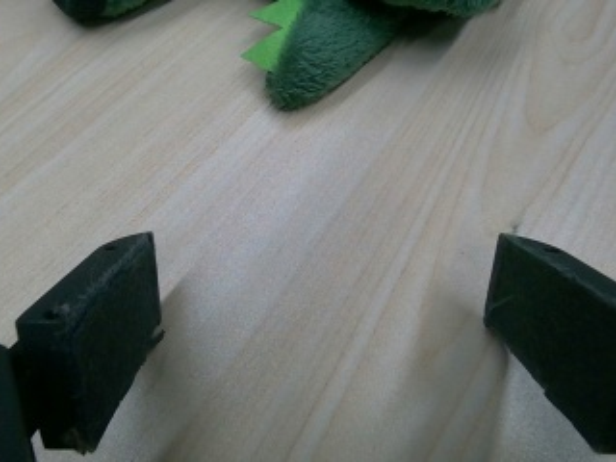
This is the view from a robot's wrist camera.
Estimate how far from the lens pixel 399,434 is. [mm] Looks like 92 mm.
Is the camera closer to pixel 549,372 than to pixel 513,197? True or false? true
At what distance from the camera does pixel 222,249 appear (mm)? 111 mm or so.
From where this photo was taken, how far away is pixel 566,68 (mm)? Pixel 566,68 sits about 150 mm away.
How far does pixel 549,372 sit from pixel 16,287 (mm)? The distance is about 120 mm.
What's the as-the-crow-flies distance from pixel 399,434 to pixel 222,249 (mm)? It comes to 61 mm.
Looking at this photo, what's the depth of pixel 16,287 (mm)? Depth: 103 mm.
